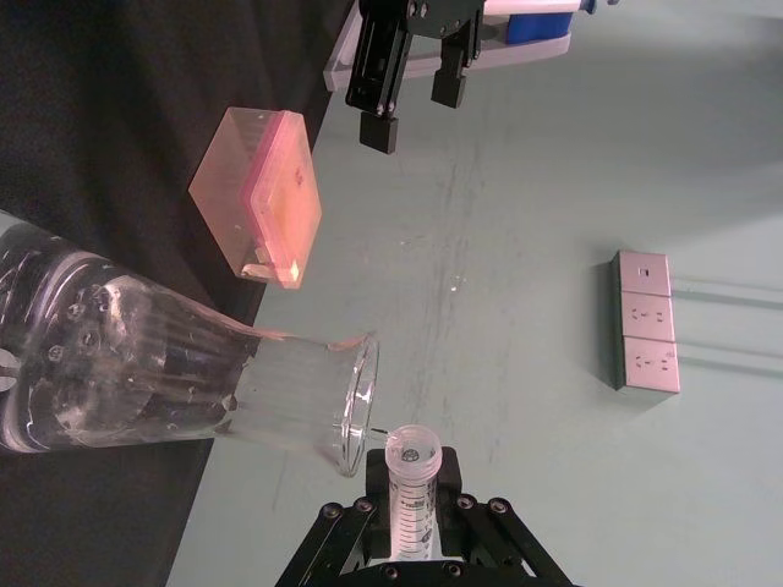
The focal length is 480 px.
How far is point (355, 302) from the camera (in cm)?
83.0
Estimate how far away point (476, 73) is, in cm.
106.5
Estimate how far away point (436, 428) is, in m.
0.739
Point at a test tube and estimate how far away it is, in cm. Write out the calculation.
Position in the image: (414, 453)
Edge pixels: (389, 492), (434, 492)
Span in the image = 434 − 389 = 45 px
Real span ≈ 1.4 cm
Depth = focal length × real span ÷ span in the image = 480 × 1.4 ÷ 45 = 14.9 cm
